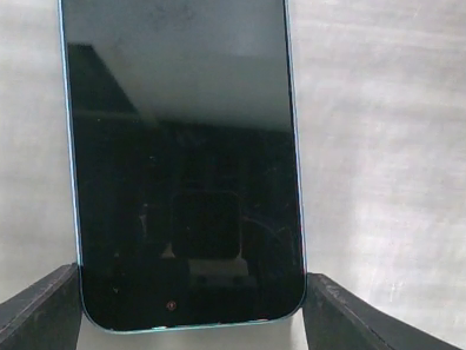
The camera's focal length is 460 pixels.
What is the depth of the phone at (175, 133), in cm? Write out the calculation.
Actual size ≈ 7.3 cm
Opposite edges: (70, 141), (294, 125)
Size in the image = √((294 − 70)² + (141 − 125)²) = 225 px
Distance from the camera = focal length × actual size / size in the image = 460 × 7.3 / 225 = 14.9 cm
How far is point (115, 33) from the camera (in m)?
0.14
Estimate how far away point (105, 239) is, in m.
0.14
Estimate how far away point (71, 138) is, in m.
0.14
